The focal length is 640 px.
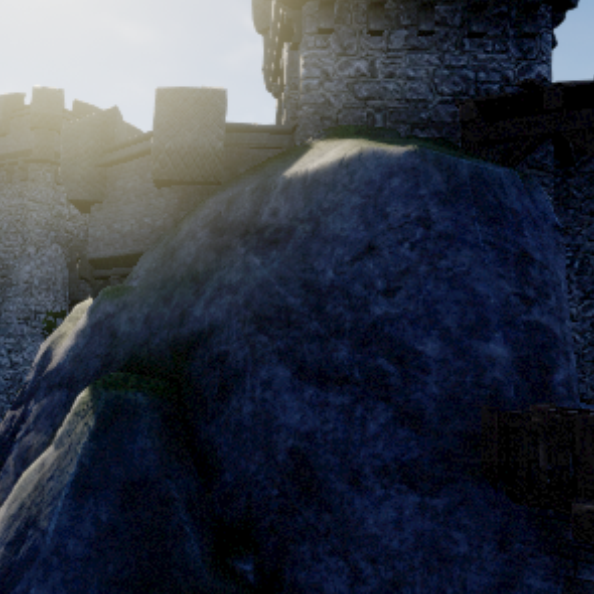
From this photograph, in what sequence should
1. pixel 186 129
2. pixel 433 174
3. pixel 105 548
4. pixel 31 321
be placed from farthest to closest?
pixel 31 321 → pixel 186 129 → pixel 433 174 → pixel 105 548

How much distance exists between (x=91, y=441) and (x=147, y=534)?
1.35m

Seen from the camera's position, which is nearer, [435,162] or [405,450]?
[405,450]

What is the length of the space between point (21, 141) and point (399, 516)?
25.3 meters

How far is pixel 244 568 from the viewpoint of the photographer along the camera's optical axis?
7.45 m

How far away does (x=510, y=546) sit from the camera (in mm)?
7584

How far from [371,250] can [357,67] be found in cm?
572

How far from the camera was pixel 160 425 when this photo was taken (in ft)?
27.3

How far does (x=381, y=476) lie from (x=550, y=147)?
859cm

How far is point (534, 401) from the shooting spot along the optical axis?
8409 mm

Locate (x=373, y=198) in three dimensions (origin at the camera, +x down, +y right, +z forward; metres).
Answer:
(-1.46, 1.05, 9.63)

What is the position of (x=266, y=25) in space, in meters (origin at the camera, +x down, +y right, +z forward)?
(-7.70, -0.91, 17.98)

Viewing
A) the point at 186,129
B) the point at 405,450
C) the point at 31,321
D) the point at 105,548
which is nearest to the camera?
the point at 105,548

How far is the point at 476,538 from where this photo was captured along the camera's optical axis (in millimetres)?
7596

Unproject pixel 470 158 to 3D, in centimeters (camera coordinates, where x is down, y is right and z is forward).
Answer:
(-216, 257, 1042)

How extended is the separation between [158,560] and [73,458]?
64.8 inches

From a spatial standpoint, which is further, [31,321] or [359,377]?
[31,321]

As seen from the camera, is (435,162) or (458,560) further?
(435,162)

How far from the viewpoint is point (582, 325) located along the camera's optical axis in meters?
14.2

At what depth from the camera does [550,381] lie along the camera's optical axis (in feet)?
28.4

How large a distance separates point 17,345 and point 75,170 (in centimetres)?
1430

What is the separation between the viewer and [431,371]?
8399 millimetres

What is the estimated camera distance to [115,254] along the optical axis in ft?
44.4
